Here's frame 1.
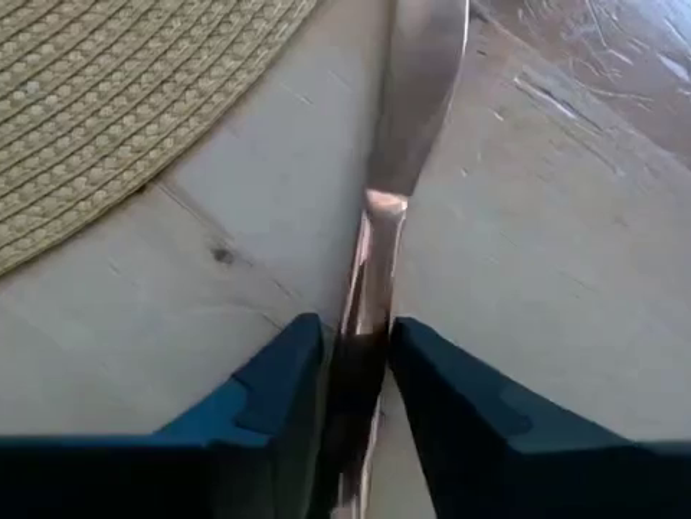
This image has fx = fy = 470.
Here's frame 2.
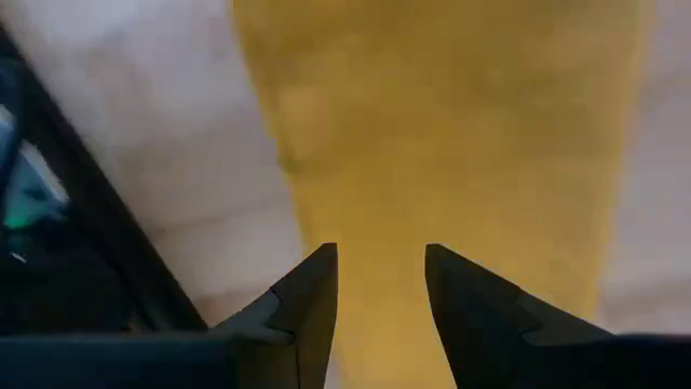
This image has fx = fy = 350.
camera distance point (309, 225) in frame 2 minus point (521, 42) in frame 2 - 5.2 centimetres
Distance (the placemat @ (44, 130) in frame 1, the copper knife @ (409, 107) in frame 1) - 8.2 centimetres
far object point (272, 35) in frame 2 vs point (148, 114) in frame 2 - point (148, 114) in frame 2
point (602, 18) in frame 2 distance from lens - 11.6 centimetres
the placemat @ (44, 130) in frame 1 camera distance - 9.7 centimetres
